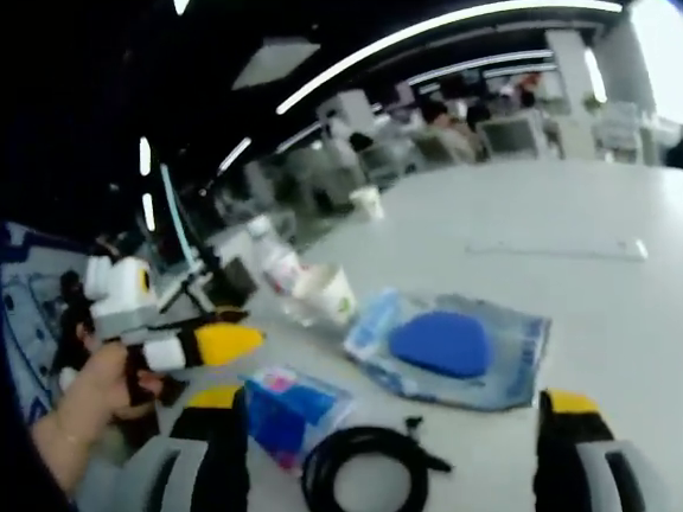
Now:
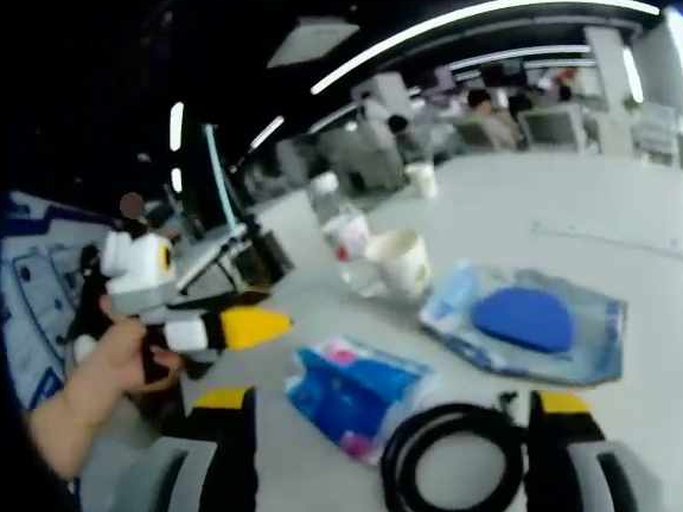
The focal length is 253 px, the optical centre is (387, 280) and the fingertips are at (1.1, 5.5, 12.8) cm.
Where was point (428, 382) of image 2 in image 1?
[345, 406]
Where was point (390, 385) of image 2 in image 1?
[314, 409]
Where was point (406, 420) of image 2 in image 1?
[322, 440]
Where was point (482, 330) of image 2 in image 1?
[398, 356]
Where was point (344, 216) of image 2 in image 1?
[276, 253]
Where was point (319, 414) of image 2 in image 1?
[260, 434]
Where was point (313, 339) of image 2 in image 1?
[256, 369]
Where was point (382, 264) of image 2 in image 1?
[306, 300]
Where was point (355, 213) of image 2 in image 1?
[286, 251]
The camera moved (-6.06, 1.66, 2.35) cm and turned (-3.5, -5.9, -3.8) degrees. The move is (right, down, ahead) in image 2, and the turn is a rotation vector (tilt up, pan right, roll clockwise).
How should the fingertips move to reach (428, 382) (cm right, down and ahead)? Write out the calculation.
Match in image 1: (345, 406)
Lens distortion: too large to triangulate
Depth by eye ≈ 20.7 cm
Right of the camera ≈ 3.6 cm
Down from the camera ≈ 9.0 cm
Offset = (right, down, depth) - fingertips = (3.6, 9.0, 20.7) - (1.1, 5.5, 12.8) = (2.5, 3.5, 7.9) cm
If I closed now, would that point be between the fingertips? no
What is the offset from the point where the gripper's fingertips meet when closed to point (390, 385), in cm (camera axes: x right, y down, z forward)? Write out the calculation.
Match in image 1: (314, 409)
Lens distortion: too large to triangulate
Depth by eye ≈ 21.7 cm
Right of the camera ≈ 0.3 cm
Down from the camera ≈ 9.7 cm
Offset = (right, down, depth) - fingertips = (0.3, 9.7, 21.7) - (1.1, 5.5, 12.8) = (-0.8, 4.2, 8.9) cm
If I closed now, would that point be between the fingertips? no
